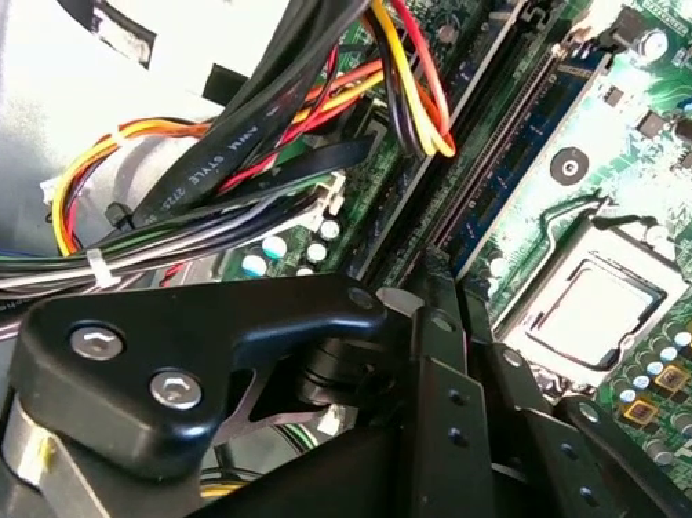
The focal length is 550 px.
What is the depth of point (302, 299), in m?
0.104
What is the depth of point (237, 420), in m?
0.100
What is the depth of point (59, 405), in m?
0.067
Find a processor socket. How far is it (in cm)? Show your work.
Position in the image: (607, 288)
Edges: (544, 367), (642, 244)
Size in the image = √((642 - 544)² + (367 - 244)²) = 157 px
Real size ≈ 5.4 cm
Depth = focal length × real size / size in the image = 550 × 5.4 / 157 = 18.9 cm
